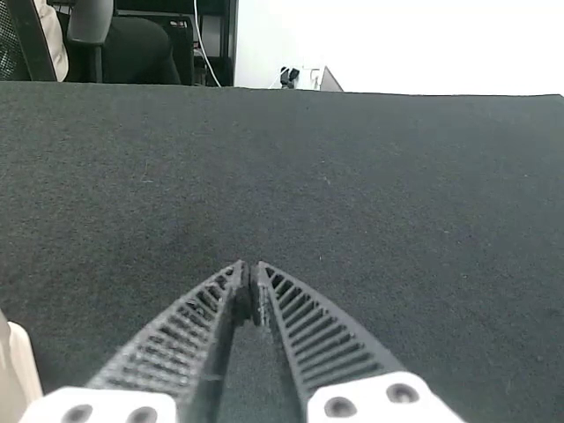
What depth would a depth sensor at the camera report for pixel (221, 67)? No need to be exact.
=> 1606 millimetres.
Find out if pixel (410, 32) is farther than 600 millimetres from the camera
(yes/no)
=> Yes.
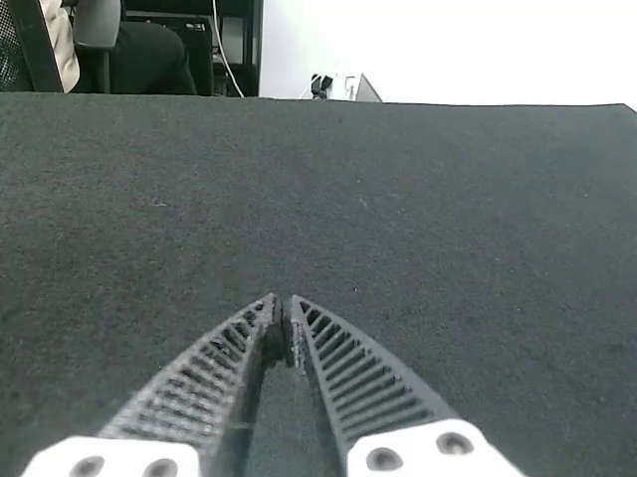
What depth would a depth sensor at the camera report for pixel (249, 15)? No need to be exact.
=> 1456 millimetres.
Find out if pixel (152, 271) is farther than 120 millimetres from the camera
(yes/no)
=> Yes.
